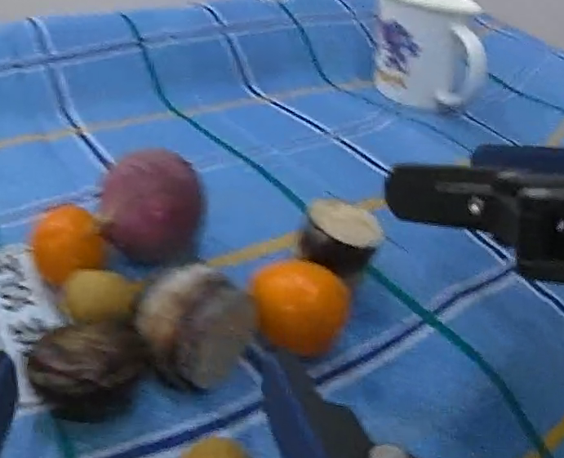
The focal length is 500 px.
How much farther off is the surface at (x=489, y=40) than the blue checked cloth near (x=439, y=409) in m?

0.315

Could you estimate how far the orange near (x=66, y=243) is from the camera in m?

0.191

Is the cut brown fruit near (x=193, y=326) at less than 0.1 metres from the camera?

No

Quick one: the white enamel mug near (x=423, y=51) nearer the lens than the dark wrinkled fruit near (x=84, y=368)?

No

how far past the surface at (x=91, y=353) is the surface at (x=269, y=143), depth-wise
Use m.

0.179

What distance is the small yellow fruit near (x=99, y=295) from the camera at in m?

0.180

